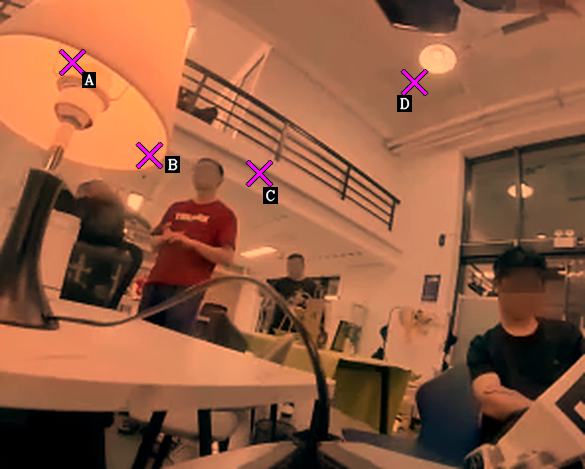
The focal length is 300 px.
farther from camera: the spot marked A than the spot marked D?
No
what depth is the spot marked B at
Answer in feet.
Around 1.1 feet
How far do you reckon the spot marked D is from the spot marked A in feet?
Around 17.9 feet
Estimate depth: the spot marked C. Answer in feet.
Around 12.2 feet
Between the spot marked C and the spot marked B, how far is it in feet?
Around 11.4 feet
